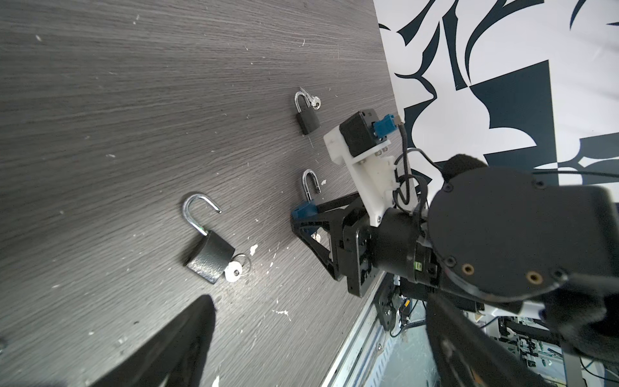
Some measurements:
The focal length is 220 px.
Along the viewing direction, how far away is the spot at (421, 55)? Report lengths in inches.

22.4 inches

Let me know the depth of the spot at (331, 34). Report lengths in inches.

14.7 inches

What depth does the camera see the spot at (545, 115) at? Report lengths in inches.

18.5 inches

Find the depth of the spot at (85, 359). Report lengths in inches.

5.1 inches

Please tell me the depth of the spot at (222, 345) as seen from the camera. Report lengths in inches.

7.5 inches

Please estimate how far the spot at (421, 55) lies from the spot at (147, 21). Report lengths in inches.

23.7 inches

